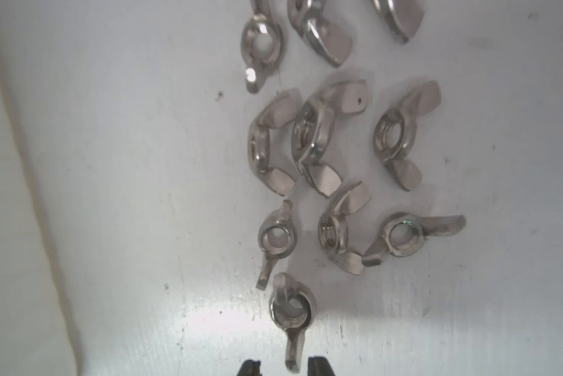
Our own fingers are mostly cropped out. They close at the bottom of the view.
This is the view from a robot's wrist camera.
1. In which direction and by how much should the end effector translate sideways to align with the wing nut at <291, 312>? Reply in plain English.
About 1.0 cm right.
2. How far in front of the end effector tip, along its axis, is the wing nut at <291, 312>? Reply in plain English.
Close to 2.1 cm.
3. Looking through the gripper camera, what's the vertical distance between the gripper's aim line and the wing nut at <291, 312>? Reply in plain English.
Just 0.3 cm up.
